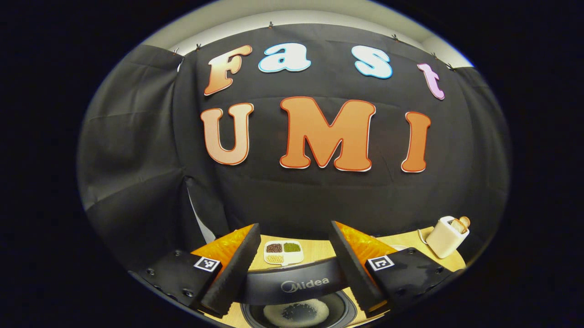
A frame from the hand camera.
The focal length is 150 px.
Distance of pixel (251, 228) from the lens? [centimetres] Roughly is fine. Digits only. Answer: 14
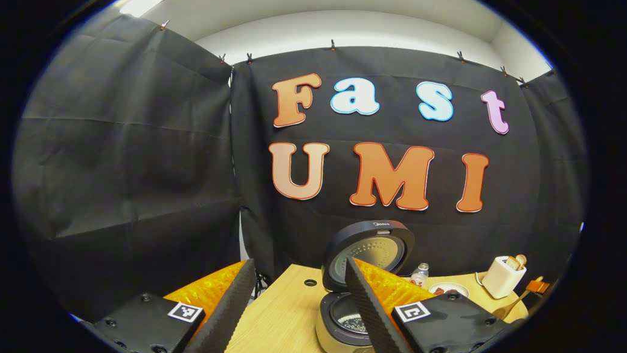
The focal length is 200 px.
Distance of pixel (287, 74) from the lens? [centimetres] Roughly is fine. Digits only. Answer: 92
